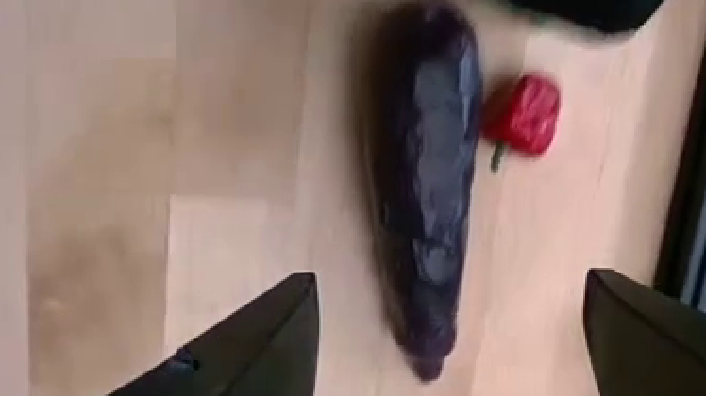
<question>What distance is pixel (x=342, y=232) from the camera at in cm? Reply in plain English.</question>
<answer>About 25.6 cm from the camera.</answer>
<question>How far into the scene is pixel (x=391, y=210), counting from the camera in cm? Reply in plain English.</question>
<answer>Its depth is about 23.0 cm.</answer>
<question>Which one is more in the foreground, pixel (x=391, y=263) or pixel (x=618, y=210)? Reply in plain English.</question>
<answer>Pixel (x=391, y=263) is closer to the camera.</answer>
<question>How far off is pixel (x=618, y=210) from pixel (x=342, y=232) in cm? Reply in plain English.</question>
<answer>Looks like 14.1 cm.</answer>
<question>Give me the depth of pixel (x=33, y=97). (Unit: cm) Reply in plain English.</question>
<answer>It's roughly 21.1 cm from the lens.</answer>
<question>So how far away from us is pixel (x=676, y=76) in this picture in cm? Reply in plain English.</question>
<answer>Roughly 28.6 cm from the viewpoint.</answer>
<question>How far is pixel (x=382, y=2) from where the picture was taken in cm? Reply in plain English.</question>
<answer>Looks like 23.8 cm.</answer>
